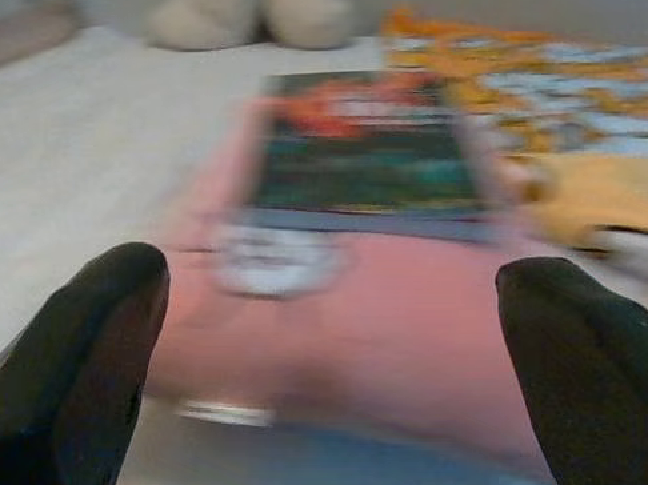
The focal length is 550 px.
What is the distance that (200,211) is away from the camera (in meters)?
0.307

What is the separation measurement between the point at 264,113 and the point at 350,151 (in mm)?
84

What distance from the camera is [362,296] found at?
266mm

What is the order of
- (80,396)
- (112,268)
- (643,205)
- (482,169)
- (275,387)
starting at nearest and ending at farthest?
(80,396)
(112,268)
(275,387)
(482,169)
(643,205)

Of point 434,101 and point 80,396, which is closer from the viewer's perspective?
point 80,396

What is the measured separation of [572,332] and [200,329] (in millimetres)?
195

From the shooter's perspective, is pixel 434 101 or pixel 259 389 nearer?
pixel 259 389

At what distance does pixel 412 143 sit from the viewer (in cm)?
35.6

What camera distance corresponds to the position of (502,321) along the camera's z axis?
109 millimetres

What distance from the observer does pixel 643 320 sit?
3.03 inches

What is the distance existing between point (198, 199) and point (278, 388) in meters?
0.129

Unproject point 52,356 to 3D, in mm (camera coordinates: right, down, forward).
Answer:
(-32, 14, 63)

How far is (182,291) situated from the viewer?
26.3 cm

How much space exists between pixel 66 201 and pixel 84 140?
188 mm

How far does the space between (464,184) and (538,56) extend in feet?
2.947

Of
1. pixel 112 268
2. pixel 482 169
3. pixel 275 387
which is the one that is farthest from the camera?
pixel 482 169

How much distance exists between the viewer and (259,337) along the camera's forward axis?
0.820 ft

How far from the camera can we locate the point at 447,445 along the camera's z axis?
24.9 cm

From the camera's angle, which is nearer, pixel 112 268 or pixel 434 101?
pixel 112 268

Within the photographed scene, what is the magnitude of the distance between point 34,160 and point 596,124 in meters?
0.729

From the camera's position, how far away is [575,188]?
495 mm

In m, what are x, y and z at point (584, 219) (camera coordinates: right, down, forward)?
(0.218, -0.020, 0.471)

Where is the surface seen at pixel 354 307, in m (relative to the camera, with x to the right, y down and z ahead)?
(0.014, 0.031, 0.262)
